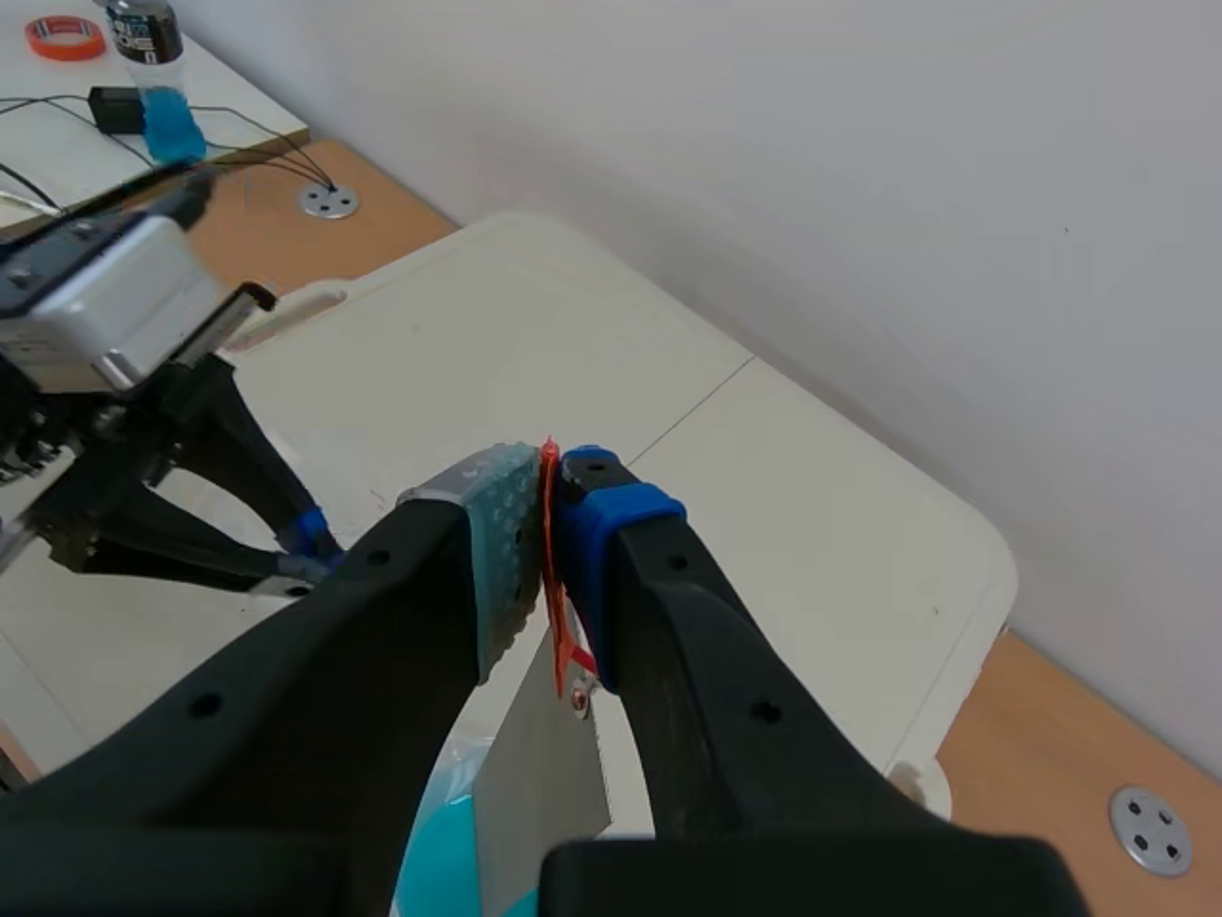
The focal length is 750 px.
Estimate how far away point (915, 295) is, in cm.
67.0
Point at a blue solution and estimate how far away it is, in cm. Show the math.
Position in the image: (172, 132)
Edge pixels: (172, 89), (175, 161)
Size in the image = sqrt((175 - 172)^2 + (161 - 89)^2) = 72 px
Physical size: about 8.5 cm
Depth = focal length * physical size / size in the image = 750 * 8.5 / 72 = 88.5 cm
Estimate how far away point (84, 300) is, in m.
0.170
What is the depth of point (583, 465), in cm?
11.8
